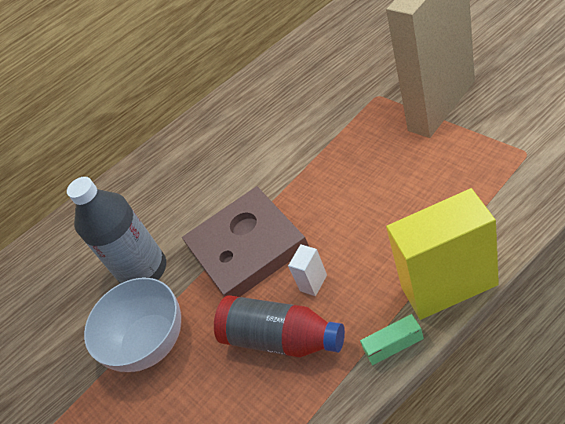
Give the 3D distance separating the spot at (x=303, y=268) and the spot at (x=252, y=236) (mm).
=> 114 millimeters.
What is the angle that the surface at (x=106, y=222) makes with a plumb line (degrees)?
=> 32 degrees.
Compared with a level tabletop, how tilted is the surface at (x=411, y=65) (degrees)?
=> 90 degrees.
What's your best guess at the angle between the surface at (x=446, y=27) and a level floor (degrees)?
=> 90 degrees.
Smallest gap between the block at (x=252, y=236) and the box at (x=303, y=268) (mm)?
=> 30 millimeters.
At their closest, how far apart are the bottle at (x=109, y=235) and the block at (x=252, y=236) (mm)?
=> 32 millimeters.
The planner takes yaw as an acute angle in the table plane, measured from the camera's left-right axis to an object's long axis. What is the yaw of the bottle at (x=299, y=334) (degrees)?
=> 18 degrees.
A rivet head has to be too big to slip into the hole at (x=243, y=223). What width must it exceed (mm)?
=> 36 millimeters.
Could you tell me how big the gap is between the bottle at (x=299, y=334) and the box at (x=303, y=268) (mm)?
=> 32 millimeters.
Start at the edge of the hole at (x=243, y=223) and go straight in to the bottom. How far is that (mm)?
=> 13 millimeters.
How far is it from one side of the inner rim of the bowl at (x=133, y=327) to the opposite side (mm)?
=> 109 millimeters.
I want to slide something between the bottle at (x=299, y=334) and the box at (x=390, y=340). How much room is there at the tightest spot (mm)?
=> 20 millimeters.
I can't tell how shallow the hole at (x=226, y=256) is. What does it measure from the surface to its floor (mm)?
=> 12 millimeters.
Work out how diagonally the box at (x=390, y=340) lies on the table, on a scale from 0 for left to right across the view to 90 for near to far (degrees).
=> 22 degrees.
